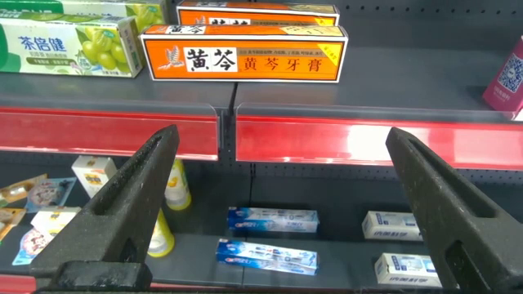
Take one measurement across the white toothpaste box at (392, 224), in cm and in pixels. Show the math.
Actual size: about 6.2 cm
Endpoints: (391, 240), (393, 213)
Size in pixels = sqrt((393 - 391)^2 + (240 - 213)^2) = 27 px
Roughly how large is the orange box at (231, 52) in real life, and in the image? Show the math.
Actual size: about 18.8 cm
Endpoints: (146, 52), (344, 54)
Size in pixels = sqrt((344 - 146)^2 + (54 - 52)^2) = 198 px
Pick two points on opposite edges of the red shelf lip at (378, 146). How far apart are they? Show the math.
Actual size: about 4.3 cm
Endpoints: (378, 165), (380, 119)
Size in pixels = sqrt((380 - 378)^2 + (165 - 119)^2) = 46 px
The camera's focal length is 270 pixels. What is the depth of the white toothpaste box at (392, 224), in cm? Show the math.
Depth = focal length * actual size / size in pixels = 270 * 6.2 / 27 = 62.0 cm
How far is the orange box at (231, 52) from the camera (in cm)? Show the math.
Depth = focal length * actual size / size in pixels = 270 * 18.8 / 198 = 25.6 cm
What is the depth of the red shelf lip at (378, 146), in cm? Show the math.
Depth = focal length * actual size / size in pixels = 270 * 4.3 / 46 = 25.2 cm
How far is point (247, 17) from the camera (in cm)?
31.1
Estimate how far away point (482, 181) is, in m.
0.696
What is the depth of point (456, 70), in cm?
30.1
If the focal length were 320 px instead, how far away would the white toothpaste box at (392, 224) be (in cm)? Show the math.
Depth = focal length * actual size / size in pixels = 320 * 6.2 / 27 = 73.5 cm
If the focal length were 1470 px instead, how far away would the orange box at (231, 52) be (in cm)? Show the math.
Depth = focal length * actual size / size in pixels = 1470 * 18.8 / 198 = 139.6 cm
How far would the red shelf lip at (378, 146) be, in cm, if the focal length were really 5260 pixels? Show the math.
Depth = focal length * actual size / size in pixels = 5260 * 4.3 / 46 = 491.7 cm
